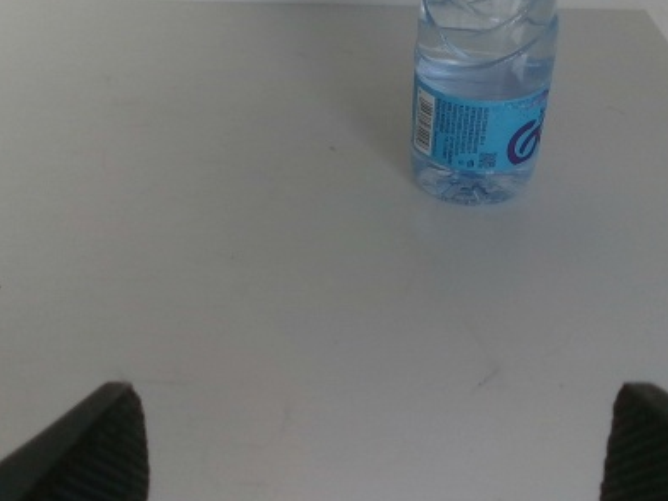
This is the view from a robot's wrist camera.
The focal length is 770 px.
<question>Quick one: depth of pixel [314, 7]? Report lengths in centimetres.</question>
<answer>61.1cm</answer>
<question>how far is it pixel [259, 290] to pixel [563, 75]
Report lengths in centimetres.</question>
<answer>28.3cm</answer>
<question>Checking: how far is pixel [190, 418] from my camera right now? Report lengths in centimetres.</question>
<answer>29.2cm</answer>
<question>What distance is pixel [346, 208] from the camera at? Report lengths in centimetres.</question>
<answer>39.7cm</answer>
